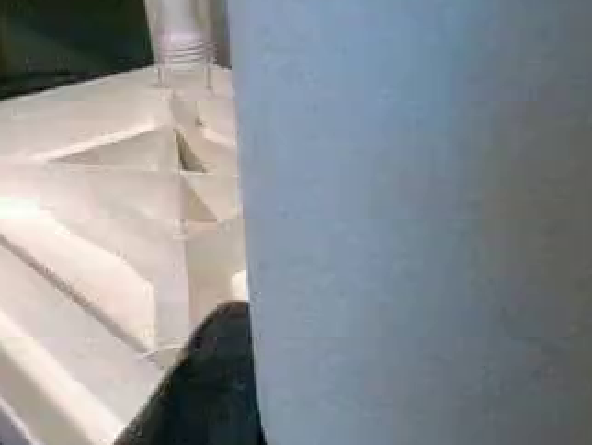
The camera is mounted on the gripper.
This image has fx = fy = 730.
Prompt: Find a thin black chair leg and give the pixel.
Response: not in view

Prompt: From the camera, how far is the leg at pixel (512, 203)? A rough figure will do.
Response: 5 centimetres

